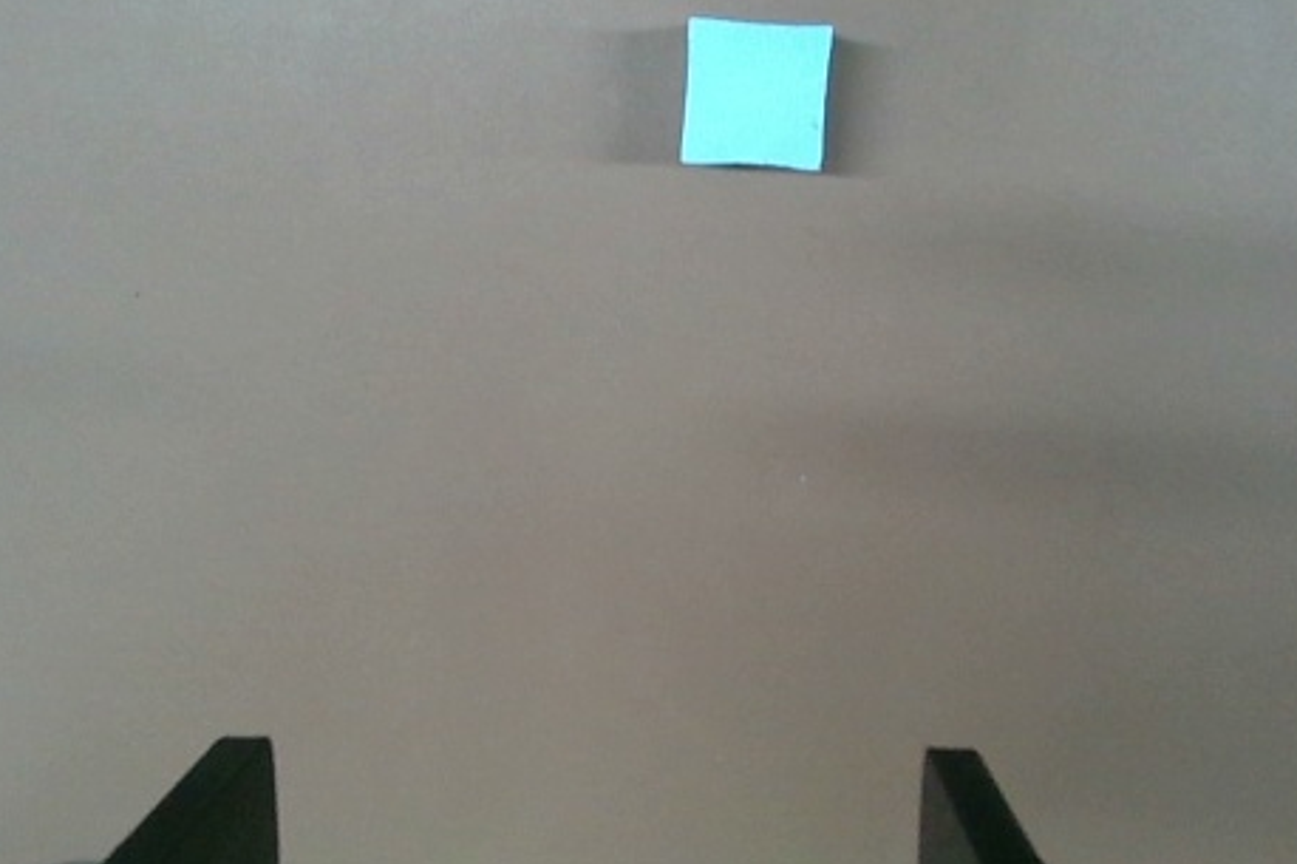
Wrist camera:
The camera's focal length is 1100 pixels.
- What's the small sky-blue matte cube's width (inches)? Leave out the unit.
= 2.3
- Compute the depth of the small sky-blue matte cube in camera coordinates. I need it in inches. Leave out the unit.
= 17.8
